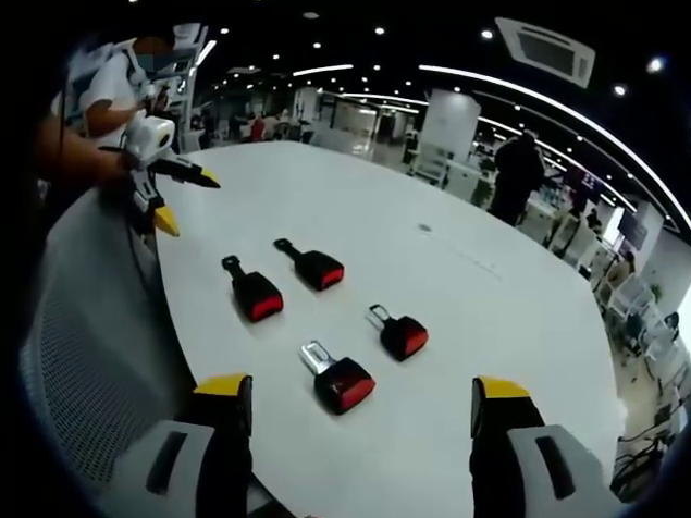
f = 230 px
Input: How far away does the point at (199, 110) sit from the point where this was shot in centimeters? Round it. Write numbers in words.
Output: three hundred eighty centimetres
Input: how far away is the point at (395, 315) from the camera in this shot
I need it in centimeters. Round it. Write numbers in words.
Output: thirty-three centimetres
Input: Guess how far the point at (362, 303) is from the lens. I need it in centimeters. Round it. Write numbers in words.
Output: thirty-five centimetres
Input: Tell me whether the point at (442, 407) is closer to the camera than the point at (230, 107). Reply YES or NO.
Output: YES
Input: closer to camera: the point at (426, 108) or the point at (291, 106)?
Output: the point at (426, 108)
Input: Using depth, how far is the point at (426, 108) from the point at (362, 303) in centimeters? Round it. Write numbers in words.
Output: five hundred seventy-nine centimetres
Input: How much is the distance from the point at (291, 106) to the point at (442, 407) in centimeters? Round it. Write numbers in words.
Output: six hundred ninety-five centimetres
